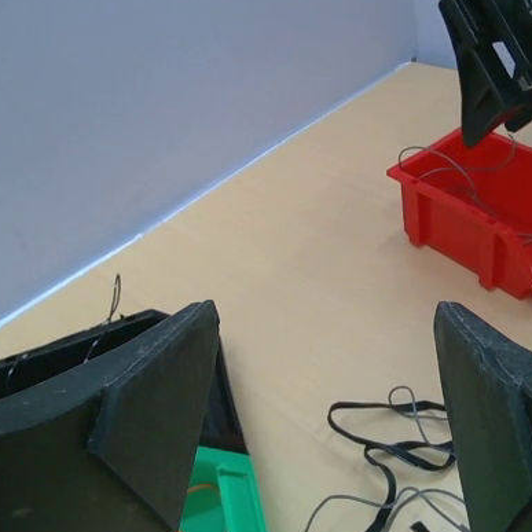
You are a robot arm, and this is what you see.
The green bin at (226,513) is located 9 in from the end effector's fingertips.
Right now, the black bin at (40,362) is 13 in from the gripper tips.
